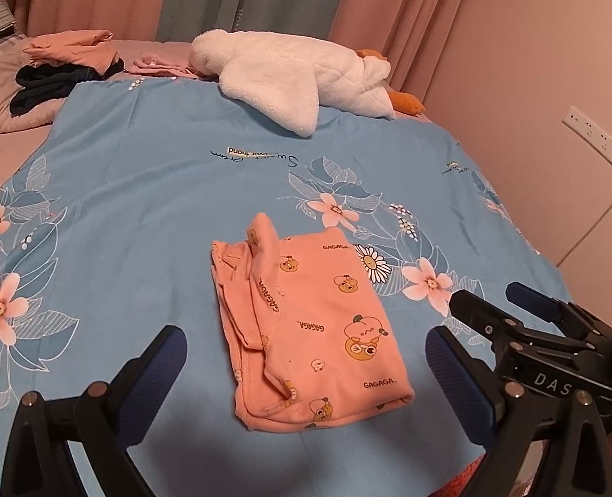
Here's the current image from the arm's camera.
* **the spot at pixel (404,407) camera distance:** 25.8 cm
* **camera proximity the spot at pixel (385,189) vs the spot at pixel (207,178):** the spot at pixel (207,178)
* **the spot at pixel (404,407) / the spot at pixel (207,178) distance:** 42.9 cm
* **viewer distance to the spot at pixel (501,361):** 10.6 cm
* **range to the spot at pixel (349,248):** 36.5 cm
